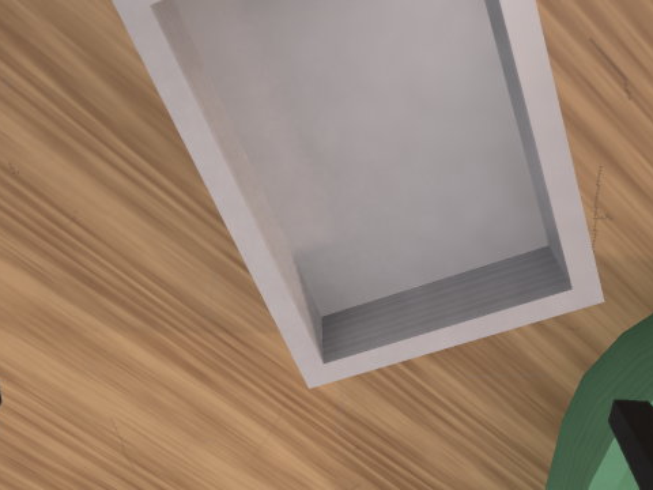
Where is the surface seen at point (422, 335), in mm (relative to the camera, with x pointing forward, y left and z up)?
(177, -22, -21)

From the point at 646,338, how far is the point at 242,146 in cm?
11.4

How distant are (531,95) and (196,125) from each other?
0.213ft

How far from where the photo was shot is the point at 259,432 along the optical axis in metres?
0.22

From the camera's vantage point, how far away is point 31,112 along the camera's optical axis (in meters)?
0.17

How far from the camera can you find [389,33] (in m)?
0.16

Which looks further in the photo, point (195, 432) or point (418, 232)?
point (195, 432)

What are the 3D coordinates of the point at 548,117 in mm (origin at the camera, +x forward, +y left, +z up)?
(150, -43, 25)

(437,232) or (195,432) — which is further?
(195,432)

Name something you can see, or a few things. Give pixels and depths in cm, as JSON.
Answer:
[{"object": "tray", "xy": [378, 166], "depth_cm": 17.5}]

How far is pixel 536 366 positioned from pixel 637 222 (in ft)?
0.16

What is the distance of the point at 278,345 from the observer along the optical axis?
8.07 inches

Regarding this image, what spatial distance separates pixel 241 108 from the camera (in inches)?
6.57

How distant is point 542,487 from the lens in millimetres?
236

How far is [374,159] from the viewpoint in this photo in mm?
174

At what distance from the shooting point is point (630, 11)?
0.531 feet
